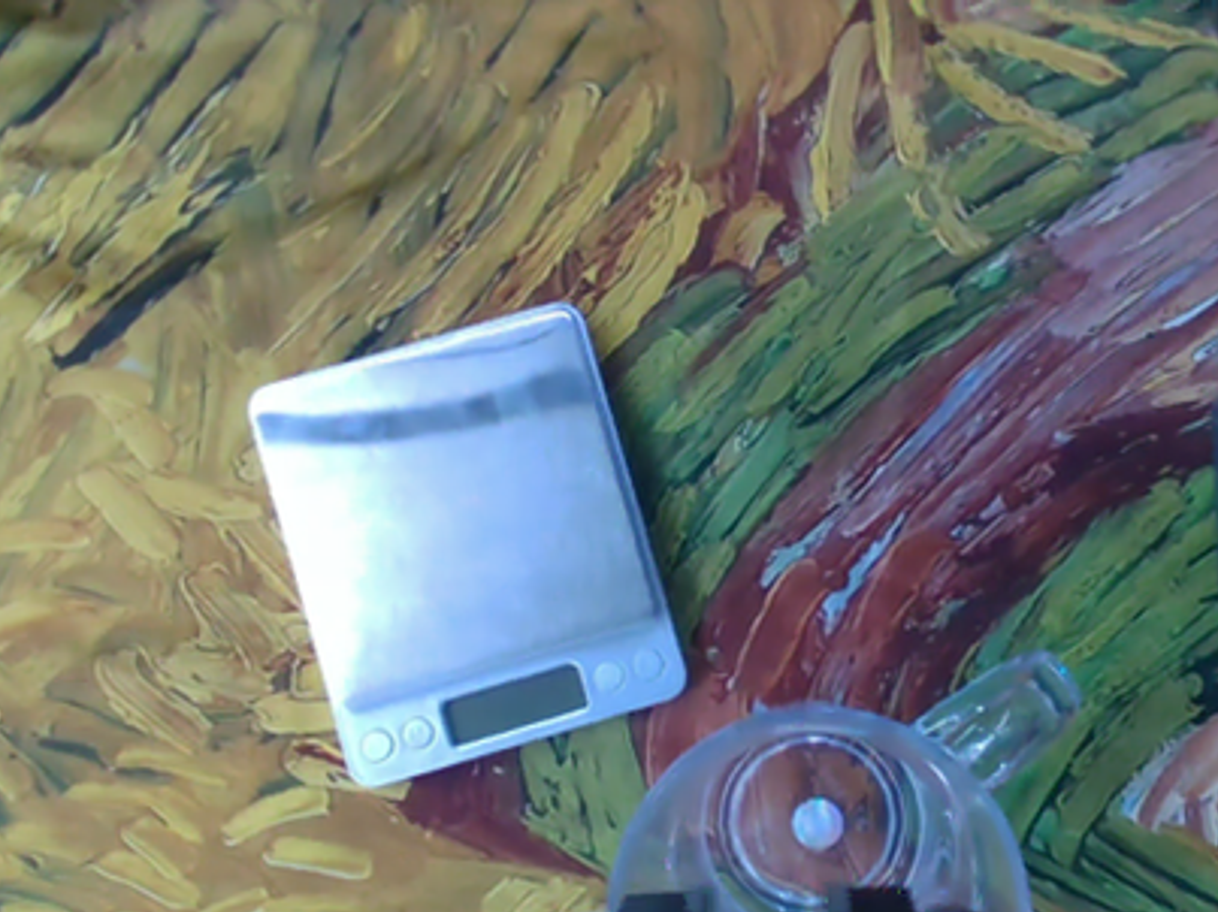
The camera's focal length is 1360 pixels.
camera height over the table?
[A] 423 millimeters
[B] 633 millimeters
[A] 423 millimeters
